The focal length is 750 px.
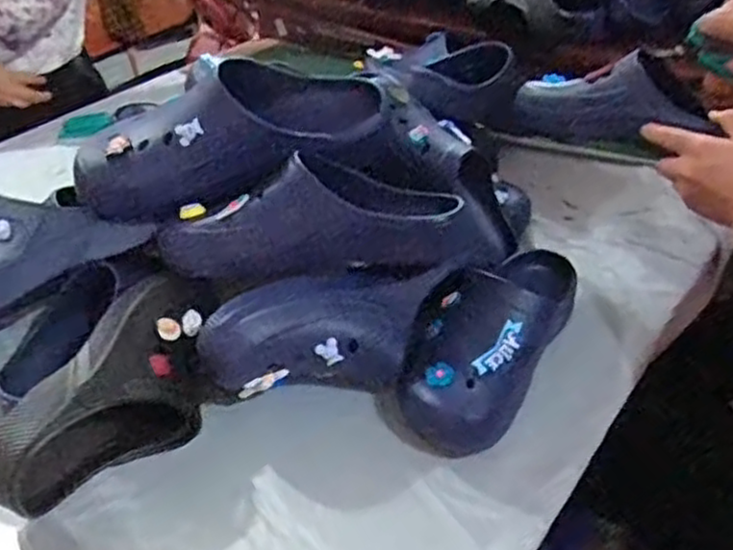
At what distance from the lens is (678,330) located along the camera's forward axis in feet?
2.62

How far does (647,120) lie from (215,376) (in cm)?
47.6

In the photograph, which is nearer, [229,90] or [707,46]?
[229,90]

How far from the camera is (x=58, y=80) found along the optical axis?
1.27 metres

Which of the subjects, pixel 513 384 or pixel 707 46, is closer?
pixel 513 384

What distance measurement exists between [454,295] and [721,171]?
0.854ft

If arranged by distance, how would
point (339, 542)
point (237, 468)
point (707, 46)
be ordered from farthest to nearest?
point (707, 46) → point (237, 468) → point (339, 542)

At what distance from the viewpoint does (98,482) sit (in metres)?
0.63

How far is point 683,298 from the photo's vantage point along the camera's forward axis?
2.680 feet

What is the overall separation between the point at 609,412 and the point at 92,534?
0.45 meters

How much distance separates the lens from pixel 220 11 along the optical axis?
1626mm

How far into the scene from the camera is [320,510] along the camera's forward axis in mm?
604

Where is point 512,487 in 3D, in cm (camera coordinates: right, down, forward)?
(12.0, 17.5, 61.7)

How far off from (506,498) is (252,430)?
0.749ft

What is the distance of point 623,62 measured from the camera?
0.74 metres

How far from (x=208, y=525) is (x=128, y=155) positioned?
334 mm

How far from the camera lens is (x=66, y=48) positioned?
4.058 feet

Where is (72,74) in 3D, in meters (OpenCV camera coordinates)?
(-0.501, -0.342, 1.273)

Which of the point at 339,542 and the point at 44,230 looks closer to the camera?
the point at 339,542

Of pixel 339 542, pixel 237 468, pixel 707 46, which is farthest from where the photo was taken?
pixel 707 46

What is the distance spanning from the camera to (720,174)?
2.181 feet

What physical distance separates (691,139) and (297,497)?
480mm

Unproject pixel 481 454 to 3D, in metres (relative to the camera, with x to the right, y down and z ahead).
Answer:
(0.097, 0.152, 0.632)
